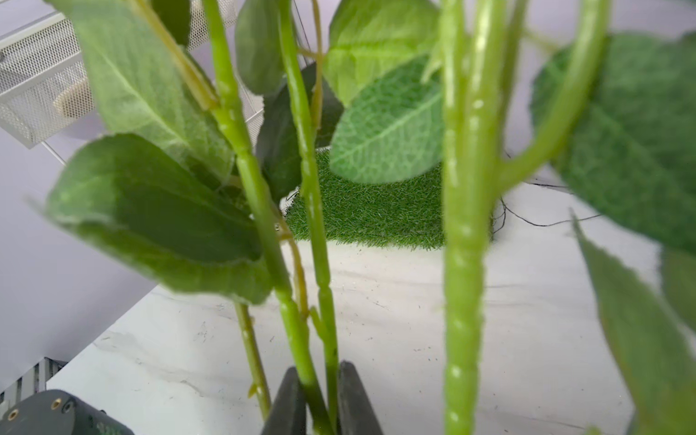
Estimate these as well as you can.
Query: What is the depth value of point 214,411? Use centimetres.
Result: 37.9 cm.
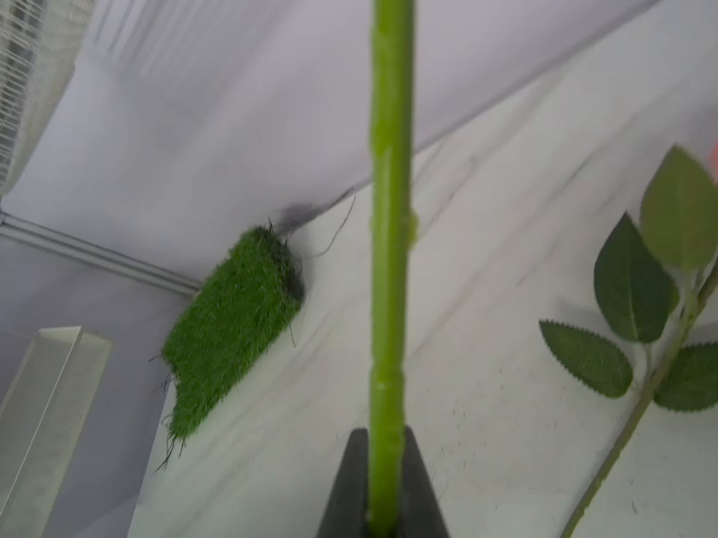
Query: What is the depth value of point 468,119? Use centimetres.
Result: 41.4 cm.
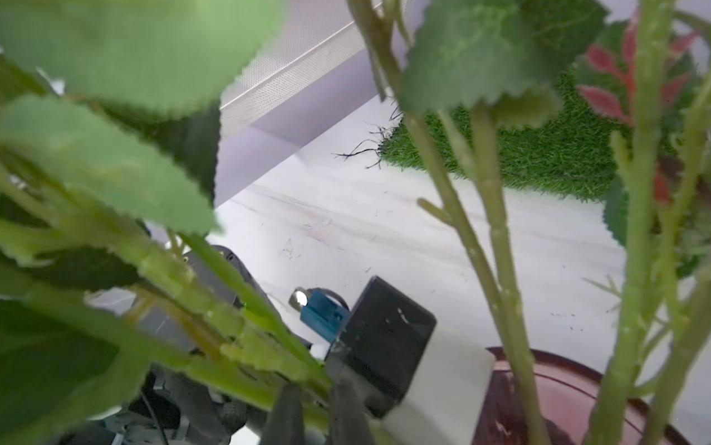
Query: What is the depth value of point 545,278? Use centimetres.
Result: 40.8 cm.
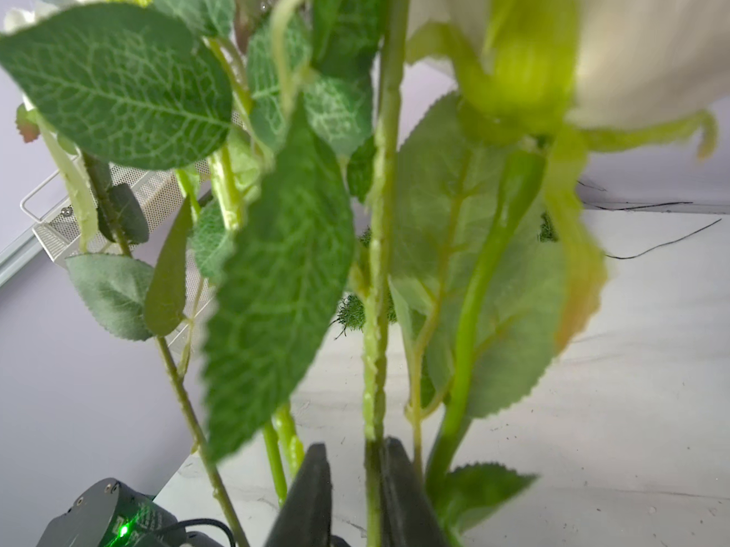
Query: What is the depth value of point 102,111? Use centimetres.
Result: 7.1 cm.
